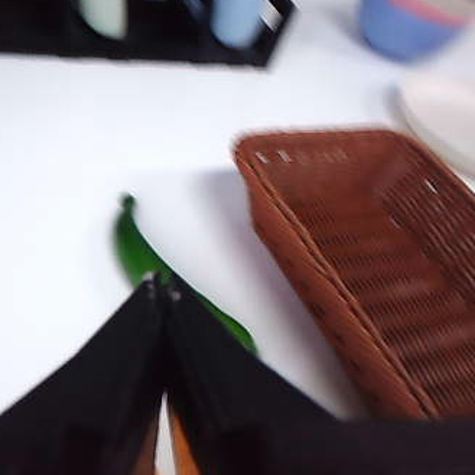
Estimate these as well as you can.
[request] Is the dark green cucumber at (145, 250) neither right of the centre nor in the exact middle of the photo?
[reply] Yes
[request] With the camera turning rightward, would whatever is at the centre of the current view leave the shot later or earlier than the basket at (426, 277)?
[reply] Earlier
[request] If the photo were rotated a quarter turn clockwise, would the basket at (426, 277) end up nearer the bottom or top?
[reply] Bottom
